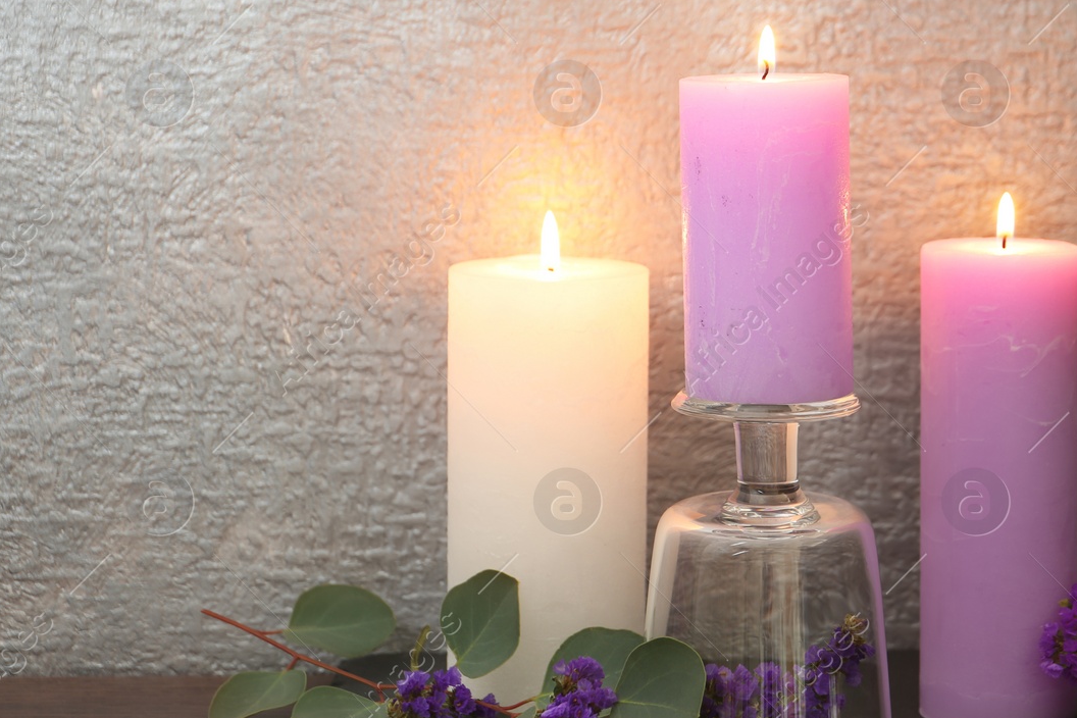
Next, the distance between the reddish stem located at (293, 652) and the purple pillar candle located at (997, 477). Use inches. 12.1 inches
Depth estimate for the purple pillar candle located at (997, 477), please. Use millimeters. 856 millimeters
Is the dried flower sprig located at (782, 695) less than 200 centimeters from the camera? Yes
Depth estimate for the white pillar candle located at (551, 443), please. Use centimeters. 85.9 centimeters
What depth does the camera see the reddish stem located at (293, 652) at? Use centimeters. 88.1 centimeters
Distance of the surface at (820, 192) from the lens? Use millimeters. 816 millimeters
